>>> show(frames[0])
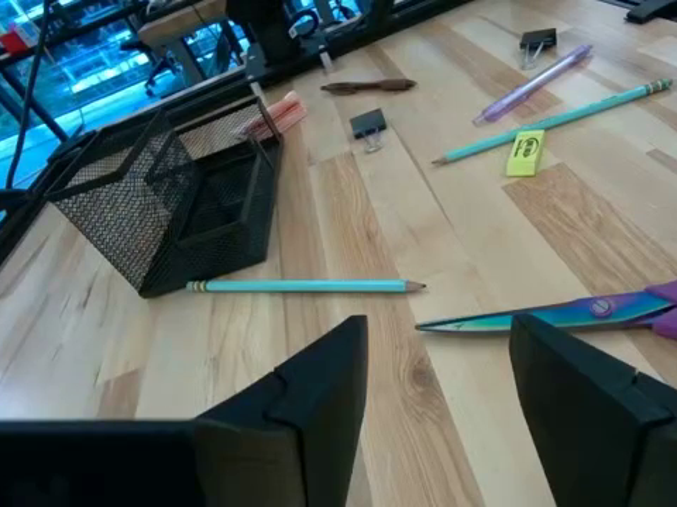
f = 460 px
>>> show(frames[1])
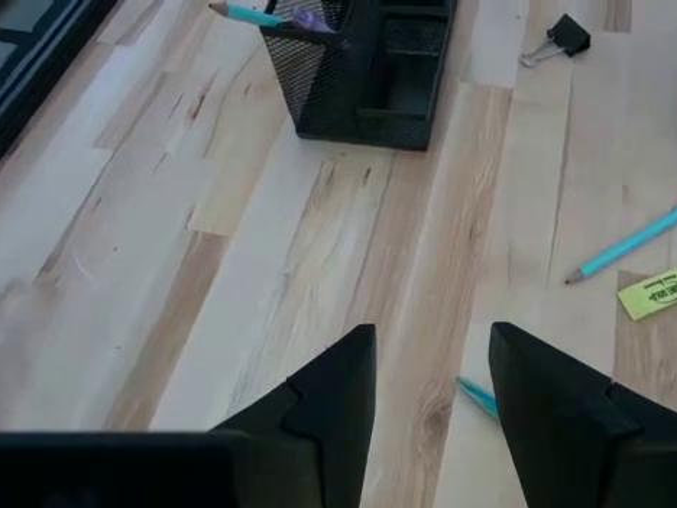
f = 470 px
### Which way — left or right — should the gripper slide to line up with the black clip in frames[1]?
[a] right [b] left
a

